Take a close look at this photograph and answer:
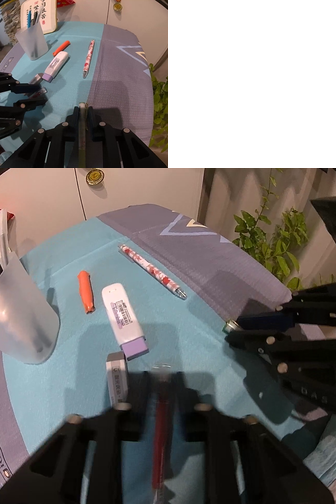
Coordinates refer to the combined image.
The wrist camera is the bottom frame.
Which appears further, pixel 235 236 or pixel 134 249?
pixel 235 236

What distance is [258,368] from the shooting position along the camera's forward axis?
0.13 meters

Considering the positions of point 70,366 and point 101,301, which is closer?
point 70,366

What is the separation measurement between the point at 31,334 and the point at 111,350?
77 millimetres

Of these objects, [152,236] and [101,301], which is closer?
[101,301]

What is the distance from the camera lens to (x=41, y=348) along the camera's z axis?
115 millimetres

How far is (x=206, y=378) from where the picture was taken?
12.7 cm

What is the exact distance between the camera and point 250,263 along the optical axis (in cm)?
20.8

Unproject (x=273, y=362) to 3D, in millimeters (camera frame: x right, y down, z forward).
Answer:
(71, 17, 89)

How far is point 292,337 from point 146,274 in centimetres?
19.4

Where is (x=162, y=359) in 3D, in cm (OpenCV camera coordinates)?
(-0.4, 2.0, 13.4)

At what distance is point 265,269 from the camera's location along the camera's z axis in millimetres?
207

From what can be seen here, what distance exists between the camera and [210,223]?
690mm

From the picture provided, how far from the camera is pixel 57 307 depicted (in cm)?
15.5

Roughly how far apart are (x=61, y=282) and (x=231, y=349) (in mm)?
224

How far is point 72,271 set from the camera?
0.18 meters

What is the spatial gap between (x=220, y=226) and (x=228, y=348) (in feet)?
2.73
